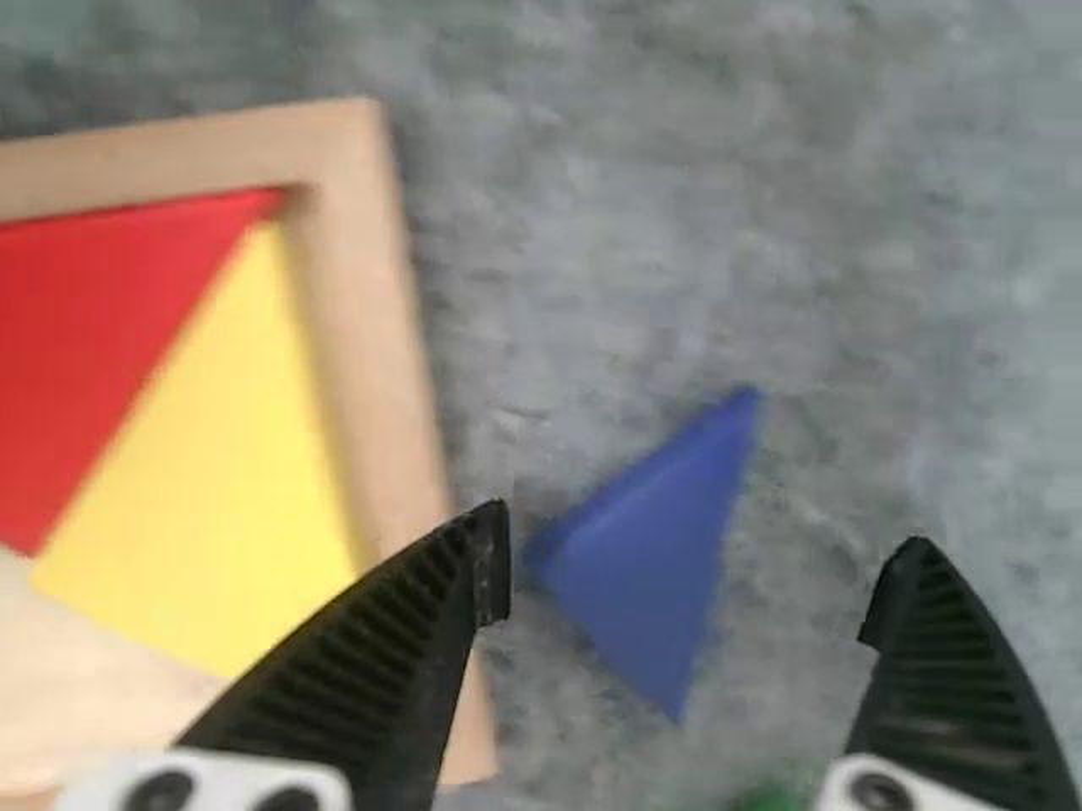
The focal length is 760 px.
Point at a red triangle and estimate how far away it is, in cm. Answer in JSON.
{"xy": [98, 286], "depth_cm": 10.4}
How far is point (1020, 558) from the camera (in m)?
0.149
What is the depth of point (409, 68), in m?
0.106
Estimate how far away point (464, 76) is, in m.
0.108
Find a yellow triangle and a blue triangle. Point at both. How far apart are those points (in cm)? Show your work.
Yellow triangle: at (200, 541), depth ≈ 12.0 cm
Blue triangle: at (629, 565), depth ≈ 13.3 cm
Offset in the image plane ≈ 6.9 cm
Depth offset = 13.3 - 12.0 = 1.3 cm
Distance = √(offset in the image plane² + depth offset²) = √(6.9² + 1.3²) = 7.0 cm
